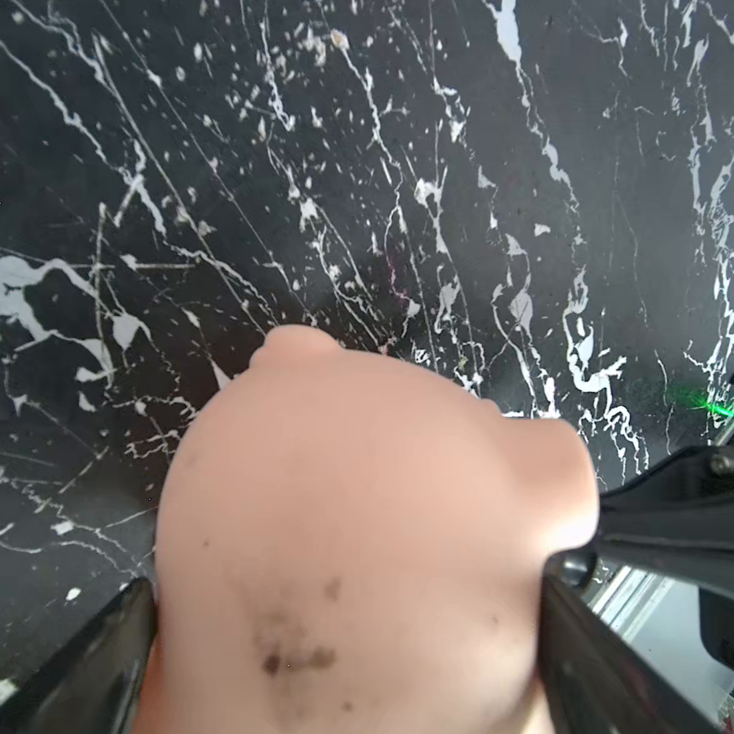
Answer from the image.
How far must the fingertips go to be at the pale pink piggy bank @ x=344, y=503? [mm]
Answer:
32 mm, roughly.
